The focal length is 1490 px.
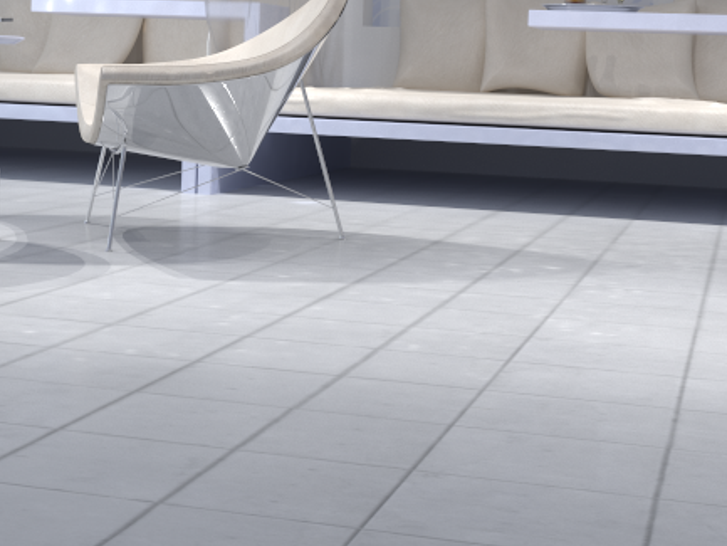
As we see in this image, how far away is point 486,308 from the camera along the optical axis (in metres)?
3.12

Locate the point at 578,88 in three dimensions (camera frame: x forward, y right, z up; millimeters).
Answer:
(6995, 1010, 870)

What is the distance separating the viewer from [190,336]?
2.65m

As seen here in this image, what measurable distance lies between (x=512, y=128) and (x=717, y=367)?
270 cm

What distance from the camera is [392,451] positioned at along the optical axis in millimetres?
1927

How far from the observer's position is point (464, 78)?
7.08 m

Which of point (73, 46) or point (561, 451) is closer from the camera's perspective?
point (561, 451)

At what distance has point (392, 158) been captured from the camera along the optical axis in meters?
7.38

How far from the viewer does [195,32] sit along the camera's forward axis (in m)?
7.37

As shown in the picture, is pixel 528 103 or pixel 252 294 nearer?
pixel 252 294

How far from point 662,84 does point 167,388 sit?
491 cm

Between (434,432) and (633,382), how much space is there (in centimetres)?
52

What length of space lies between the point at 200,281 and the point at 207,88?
1.94 feet

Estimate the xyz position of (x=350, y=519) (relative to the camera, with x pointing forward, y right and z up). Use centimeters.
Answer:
(163, -2, -26)

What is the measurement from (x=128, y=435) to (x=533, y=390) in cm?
69

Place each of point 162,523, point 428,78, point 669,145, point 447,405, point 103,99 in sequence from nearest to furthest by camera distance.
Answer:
point 162,523
point 447,405
point 103,99
point 669,145
point 428,78

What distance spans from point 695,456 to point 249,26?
4.27 metres

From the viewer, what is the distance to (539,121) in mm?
5187

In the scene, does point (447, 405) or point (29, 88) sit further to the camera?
point (29, 88)

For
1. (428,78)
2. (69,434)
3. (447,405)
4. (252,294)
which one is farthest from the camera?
(428,78)

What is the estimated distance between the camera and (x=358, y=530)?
160 centimetres

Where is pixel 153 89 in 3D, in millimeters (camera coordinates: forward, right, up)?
(3635, -517, 451)

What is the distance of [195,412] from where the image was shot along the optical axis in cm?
209
